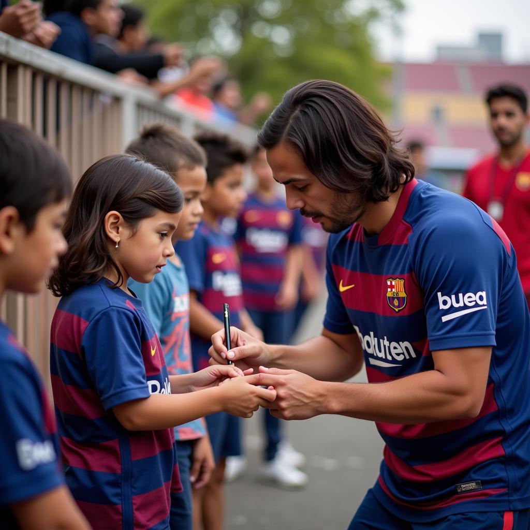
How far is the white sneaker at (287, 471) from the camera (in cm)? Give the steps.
Opposite edges: (266, 462), (301, 487)
Real size across the line of sight ≈ 32.6 cm
Size in the image = √((301 − 266)² + (487 − 462)²) = 43 px
Focal length ≈ 710 px
Depth = focal length × real size ÷ size in the image = 710 × 32.6 ÷ 43 = 538.3 cm
